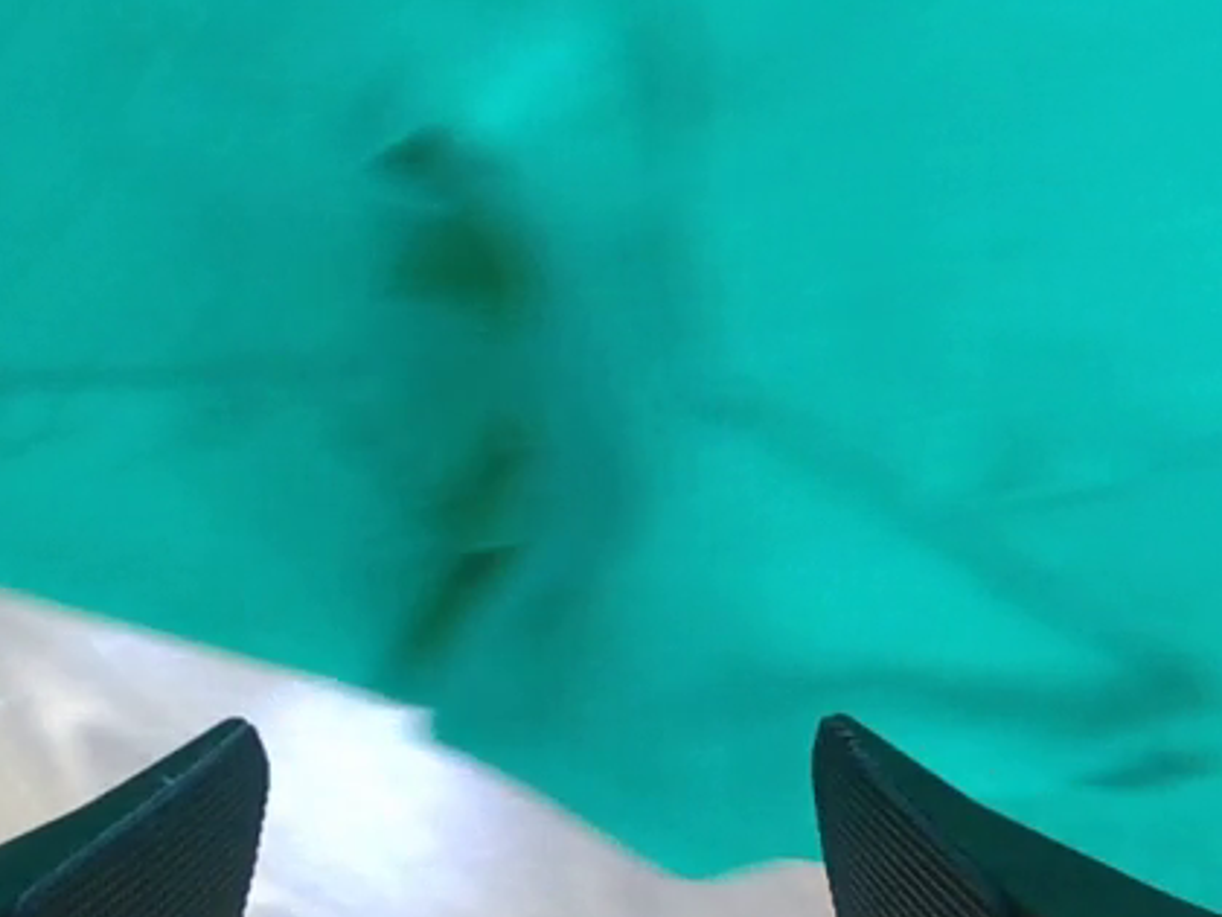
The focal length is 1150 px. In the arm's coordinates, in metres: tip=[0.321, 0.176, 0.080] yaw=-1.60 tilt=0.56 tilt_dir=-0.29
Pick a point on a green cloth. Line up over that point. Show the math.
Green cloth: at (644, 327)
Where the gripper would land: (487, 585)
Error right in the image ≈ 0.030 m
Error up in the image ≈ 0.046 m
Image right, in the arm's axes = (cos(yaw), sin(yaw)) = (cos(-1.60), sin(-1.60)) = (-0.029, -1.000)
Image up, in the arm's axes = (-sin(yaw), cos(yaw)) = (1.000, -0.029)
Move = error right × image right + error up × image up = 0.030 × (-0.029, -1.000) + 0.046 × (1.000, -0.029) = (0.045, -0.031) m
New position = tip + move = (0.321, 0.176) + (0.045, -0.031) = (0.366, 0.145) m
Distance to move = √(0.045² + (-0.031)²) = 0.055 m
Lined up before the move (within 0.02 m)? 0.055 ≥ 0.02, so no
